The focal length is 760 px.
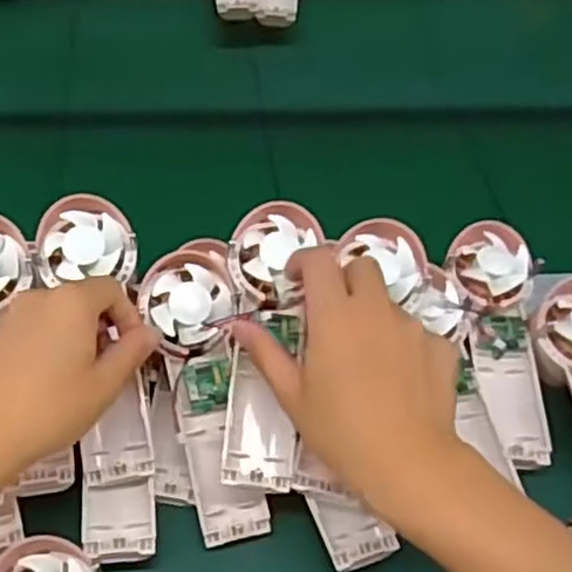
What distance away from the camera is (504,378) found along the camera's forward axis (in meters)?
0.539

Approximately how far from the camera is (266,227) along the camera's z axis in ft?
1.610

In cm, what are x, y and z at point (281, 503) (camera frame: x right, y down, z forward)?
(-0.3, 13.3, 47.4)

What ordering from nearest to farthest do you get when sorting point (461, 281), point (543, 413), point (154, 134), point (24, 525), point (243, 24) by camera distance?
point (24, 525)
point (543, 413)
point (461, 281)
point (154, 134)
point (243, 24)

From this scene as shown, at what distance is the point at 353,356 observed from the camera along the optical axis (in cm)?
40.1

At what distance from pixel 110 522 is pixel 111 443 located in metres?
0.045

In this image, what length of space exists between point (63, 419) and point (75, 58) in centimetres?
46.0

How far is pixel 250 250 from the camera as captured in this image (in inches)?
19.43

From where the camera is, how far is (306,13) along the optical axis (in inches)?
30.64

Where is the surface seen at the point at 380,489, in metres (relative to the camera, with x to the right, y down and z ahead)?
(0.046, 0.100, 0.387)

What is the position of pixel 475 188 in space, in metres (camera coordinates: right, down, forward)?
(0.162, -0.085, 0.677)

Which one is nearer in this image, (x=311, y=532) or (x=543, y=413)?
(x=311, y=532)

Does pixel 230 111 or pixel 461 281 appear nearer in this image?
pixel 461 281

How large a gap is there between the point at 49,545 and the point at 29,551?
0.036 ft

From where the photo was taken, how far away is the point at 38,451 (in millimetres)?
365

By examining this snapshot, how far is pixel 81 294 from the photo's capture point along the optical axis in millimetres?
394

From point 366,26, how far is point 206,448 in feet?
1.634

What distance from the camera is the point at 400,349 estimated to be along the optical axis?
1.341 ft

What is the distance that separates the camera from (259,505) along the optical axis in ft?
1.543

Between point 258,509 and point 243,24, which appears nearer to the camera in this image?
point 258,509

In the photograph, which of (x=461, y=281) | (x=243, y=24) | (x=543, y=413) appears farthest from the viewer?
(x=243, y=24)

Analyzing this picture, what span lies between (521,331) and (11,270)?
13.74 inches

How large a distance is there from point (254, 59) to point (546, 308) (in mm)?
384
